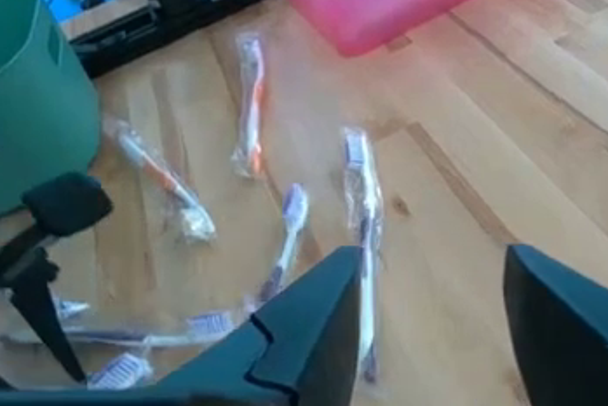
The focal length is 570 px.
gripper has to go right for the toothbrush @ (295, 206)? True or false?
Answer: false
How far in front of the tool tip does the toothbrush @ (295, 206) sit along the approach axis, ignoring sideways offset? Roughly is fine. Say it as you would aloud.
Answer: two hundred seventy-three millimetres
